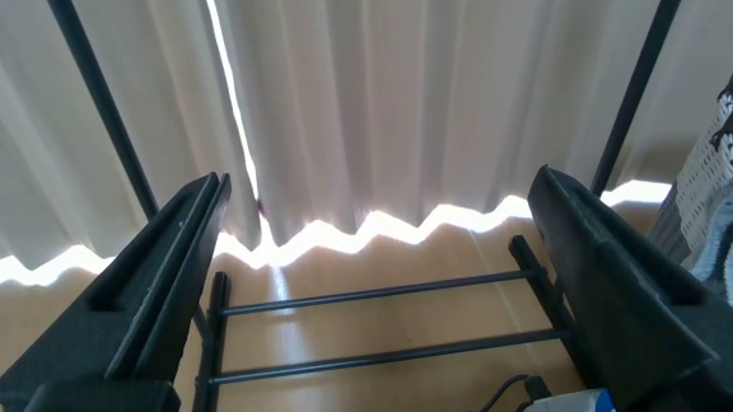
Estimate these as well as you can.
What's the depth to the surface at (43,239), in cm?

approximately 98.7 cm

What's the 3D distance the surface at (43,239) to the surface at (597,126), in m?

approximately 1.382 m

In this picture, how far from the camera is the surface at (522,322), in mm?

approximately 891 mm

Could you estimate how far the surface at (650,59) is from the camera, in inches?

approximately 22.5 in

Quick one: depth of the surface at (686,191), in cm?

approximately 66.9 cm

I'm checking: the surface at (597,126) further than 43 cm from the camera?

yep

